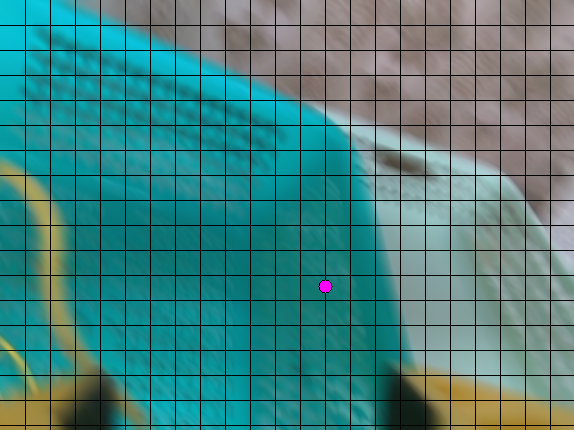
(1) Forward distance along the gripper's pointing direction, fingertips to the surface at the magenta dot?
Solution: 17.5 centimetres.
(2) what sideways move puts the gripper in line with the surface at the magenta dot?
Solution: Right: 4.8 centimetres.
